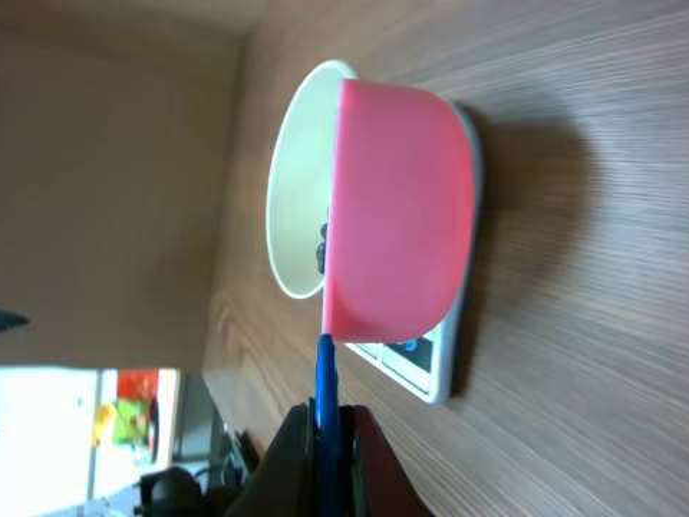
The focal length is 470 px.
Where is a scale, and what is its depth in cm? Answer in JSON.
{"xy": [415, 361], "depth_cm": 34.0}
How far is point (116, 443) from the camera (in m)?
2.38
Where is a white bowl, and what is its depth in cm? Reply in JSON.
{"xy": [303, 150], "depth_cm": 39.6}
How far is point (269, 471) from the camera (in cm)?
6.6
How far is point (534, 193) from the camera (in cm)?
27.9
